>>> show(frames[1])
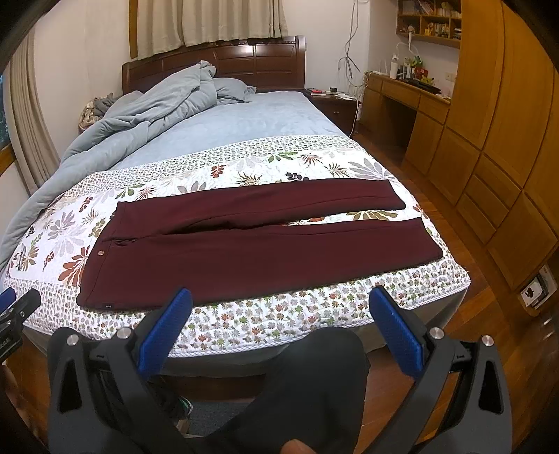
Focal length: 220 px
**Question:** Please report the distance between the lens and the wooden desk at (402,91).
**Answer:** about 1400 millimetres

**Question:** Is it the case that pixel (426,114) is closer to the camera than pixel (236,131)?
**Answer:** no

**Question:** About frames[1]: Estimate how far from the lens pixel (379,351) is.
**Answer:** about 685 millimetres

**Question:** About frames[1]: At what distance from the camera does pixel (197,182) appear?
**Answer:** about 679 millimetres

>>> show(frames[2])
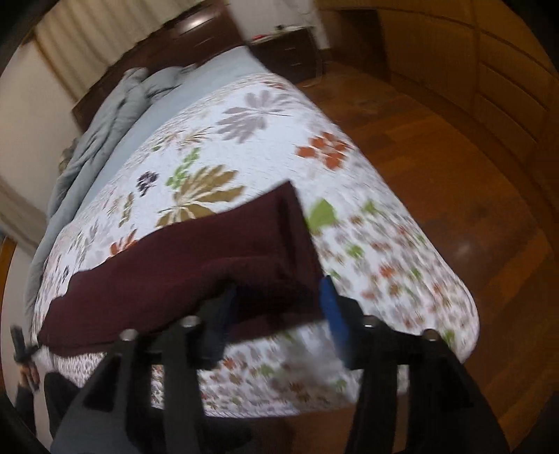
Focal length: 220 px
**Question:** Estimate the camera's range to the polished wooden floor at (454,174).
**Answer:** about 670 millimetres

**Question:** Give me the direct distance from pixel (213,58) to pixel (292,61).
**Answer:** about 653 millimetres

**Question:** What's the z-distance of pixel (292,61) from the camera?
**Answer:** about 1353 millimetres

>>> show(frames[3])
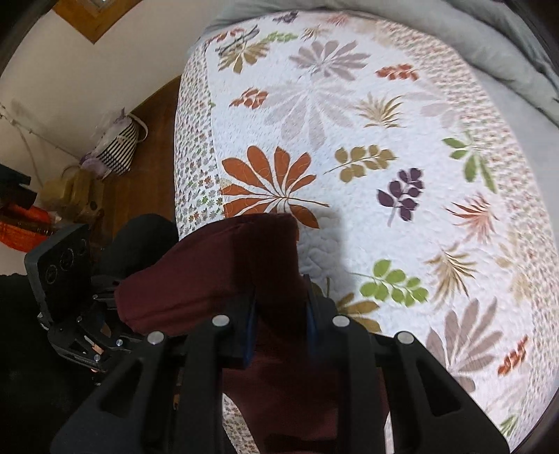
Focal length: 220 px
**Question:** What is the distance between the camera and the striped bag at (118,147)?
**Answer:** about 1056 millimetres

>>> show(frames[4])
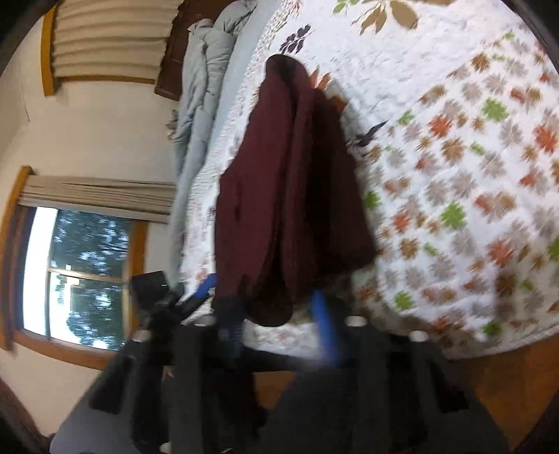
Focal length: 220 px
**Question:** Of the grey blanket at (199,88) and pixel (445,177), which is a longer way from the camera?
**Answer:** the grey blanket at (199,88)

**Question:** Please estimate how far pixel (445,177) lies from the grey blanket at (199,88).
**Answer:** about 1358 millimetres

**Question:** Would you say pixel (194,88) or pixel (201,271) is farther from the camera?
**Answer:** pixel (194,88)

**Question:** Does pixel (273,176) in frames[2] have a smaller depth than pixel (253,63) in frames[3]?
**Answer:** yes

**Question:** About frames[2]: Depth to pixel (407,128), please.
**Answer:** about 876 millimetres

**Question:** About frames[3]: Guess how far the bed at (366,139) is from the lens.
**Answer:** about 293 millimetres

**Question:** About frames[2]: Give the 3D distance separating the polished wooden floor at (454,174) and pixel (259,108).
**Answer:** about 831 millimetres

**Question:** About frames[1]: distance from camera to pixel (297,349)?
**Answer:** about 308 millimetres

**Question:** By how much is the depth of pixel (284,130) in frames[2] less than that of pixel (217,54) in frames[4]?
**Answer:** 627 millimetres

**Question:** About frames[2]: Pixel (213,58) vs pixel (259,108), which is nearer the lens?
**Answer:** pixel (259,108)

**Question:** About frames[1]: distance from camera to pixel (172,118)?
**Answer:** about 1108 millimetres

